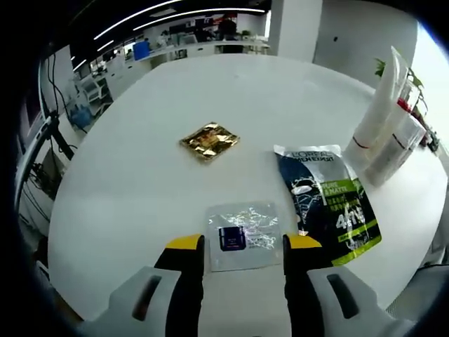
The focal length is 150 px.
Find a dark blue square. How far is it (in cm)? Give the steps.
Location: (233, 239)
Endpoints: (219, 239), (245, 237)
Apparent size = √((245 − 219)² + (239 − 237)²) = 26 px
Real size ≈ 2.3 cm
Depth = focal length × real size ÷ apparent size = 150 × 2.3 ÷ 26 = 13.3 cm
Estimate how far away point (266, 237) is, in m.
0.13
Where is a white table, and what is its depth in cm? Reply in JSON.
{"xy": [140, 190], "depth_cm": 15.1}
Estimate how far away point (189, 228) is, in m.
0.13
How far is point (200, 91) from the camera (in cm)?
30.8
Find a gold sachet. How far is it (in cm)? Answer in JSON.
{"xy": [209, 140], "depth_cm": 20.1}
